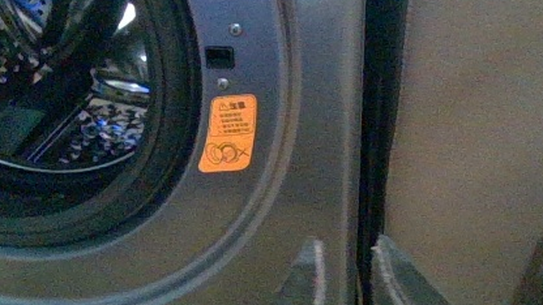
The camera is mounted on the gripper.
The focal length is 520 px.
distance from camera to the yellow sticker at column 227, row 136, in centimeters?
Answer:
35.3
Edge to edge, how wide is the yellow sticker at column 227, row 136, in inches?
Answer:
1.3
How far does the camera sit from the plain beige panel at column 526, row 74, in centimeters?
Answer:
32.9
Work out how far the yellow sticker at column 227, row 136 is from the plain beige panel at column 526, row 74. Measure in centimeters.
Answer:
19.8
